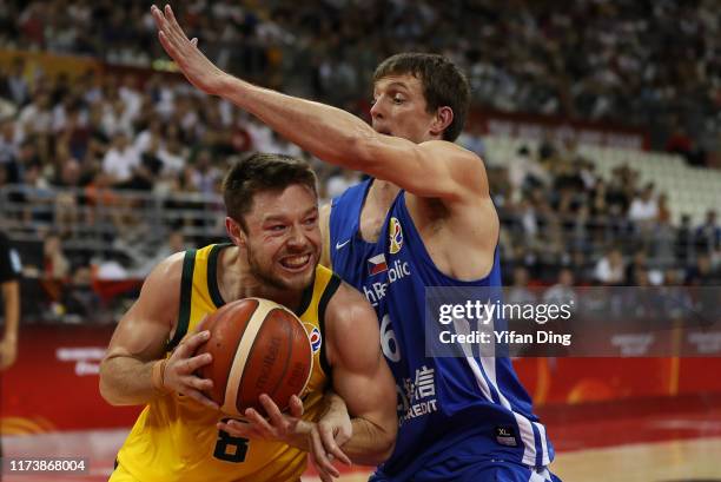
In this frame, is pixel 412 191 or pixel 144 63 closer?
pixel 412 191

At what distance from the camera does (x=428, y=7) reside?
2050 cm

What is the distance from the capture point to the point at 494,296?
3.84 meters

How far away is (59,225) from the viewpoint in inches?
411

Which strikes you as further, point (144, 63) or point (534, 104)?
point (534, 104)

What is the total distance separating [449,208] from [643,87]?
64.1 feet

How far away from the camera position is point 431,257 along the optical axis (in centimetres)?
381

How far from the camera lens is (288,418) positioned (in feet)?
10.8

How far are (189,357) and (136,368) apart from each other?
0.41m

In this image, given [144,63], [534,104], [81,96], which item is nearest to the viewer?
[81,96]

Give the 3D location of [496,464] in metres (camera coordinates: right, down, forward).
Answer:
(0.48, 0.80, 3.71)

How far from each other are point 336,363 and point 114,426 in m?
6.31

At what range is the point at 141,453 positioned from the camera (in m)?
3.78

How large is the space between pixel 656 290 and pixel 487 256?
532 cm

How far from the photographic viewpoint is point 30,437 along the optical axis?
8.83 m

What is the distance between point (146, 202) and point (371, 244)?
7755 mm

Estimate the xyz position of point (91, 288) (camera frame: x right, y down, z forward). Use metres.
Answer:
(-2.50, 0.44, 9.65)

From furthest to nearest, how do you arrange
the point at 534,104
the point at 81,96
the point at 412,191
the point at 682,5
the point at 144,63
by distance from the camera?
the point at 682,5
the point at 534,104
the point at 144,63
the point at 81,96
the point at 412,191

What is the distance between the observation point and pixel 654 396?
31.1 ft

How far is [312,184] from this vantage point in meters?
3.66

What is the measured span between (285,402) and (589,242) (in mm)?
12426

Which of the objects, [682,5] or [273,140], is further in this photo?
[682,5]

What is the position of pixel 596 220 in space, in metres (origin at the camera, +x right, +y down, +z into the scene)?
(3.42, -0.29, 15.07)
